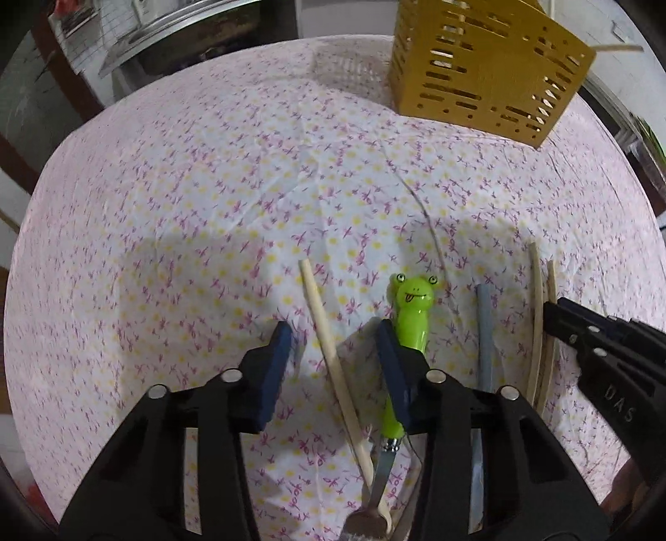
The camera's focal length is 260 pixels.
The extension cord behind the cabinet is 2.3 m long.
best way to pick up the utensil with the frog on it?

Close the jaws gently around the green handle and keep off the metal end.

For this image, determine the depth of the holder @ column 478, row 70. [metres] Leave out the unit.

0.121

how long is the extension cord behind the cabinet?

2.3 m

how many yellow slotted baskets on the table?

just one

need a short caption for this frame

Gripper over utensils on a floral tablecloth

Estimate the true distance between the single wooden chopstick @ column 320, row 320 and the spot at pixel column 126, row 271. [metres] Leave out the unit.

0.133

